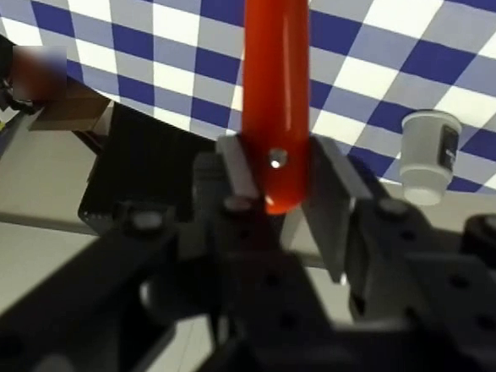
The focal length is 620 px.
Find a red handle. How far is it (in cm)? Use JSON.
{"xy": [275, 20], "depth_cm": 15.7}
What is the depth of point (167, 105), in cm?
66.5
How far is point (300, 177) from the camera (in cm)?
16.0
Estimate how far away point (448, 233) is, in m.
0.128
